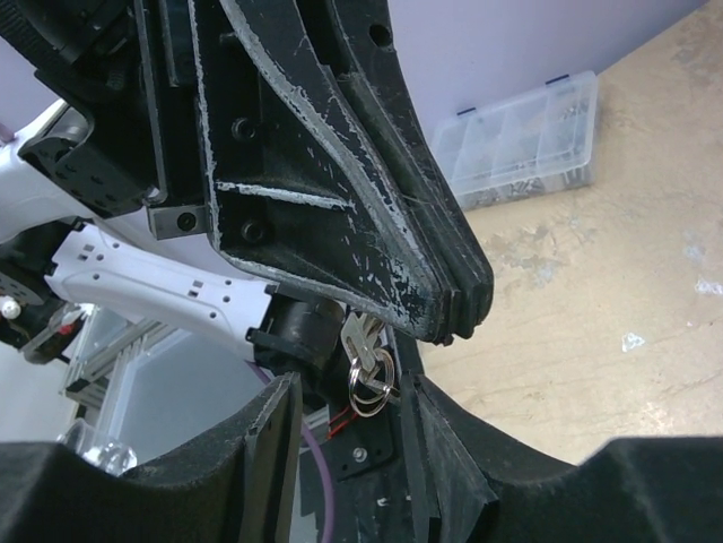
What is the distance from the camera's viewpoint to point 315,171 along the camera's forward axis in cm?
12.5

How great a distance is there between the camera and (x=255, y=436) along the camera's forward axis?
0.275 feet

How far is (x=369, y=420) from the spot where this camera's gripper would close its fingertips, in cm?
36.0

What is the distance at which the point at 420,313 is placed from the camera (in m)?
0.103

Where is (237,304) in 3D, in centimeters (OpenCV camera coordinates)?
(-11.0, 3.0, 43.7)

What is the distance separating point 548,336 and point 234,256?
360 mm

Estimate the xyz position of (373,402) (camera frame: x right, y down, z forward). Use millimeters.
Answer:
(11, 129, 483)

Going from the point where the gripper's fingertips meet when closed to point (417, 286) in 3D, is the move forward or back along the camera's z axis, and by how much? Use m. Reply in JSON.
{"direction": "back", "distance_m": 0.045}

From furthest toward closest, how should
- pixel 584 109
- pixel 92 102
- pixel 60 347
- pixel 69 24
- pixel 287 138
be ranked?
pixel 60 347, pixel 584 109, pixel 92 102, pixel 69 24, pixel 287 138

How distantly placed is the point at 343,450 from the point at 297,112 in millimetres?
431

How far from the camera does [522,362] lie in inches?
17.24

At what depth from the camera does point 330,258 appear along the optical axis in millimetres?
128

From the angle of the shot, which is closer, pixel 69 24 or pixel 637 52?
pixel 69 24

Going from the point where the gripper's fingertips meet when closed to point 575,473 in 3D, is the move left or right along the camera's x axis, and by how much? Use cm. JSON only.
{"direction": "right", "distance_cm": 2.1}

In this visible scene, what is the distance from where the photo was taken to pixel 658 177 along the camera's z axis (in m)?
0.462

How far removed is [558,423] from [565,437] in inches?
0.48

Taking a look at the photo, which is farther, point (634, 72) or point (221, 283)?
point (634, 72)

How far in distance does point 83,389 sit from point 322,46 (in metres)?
1.296

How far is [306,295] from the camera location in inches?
17.53

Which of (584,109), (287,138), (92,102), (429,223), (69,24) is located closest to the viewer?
(429,223)

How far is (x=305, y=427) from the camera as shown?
524mm

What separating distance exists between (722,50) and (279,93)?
577mm

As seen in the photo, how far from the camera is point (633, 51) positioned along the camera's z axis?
0.582 meters

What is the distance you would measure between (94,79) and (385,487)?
0.387 m

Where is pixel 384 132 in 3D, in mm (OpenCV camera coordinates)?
(5, -33, 117)

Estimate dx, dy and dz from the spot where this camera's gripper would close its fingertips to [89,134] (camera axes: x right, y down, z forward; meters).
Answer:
(-0.125, -0.093, 0.081)

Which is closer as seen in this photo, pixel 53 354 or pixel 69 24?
pixel 69 24
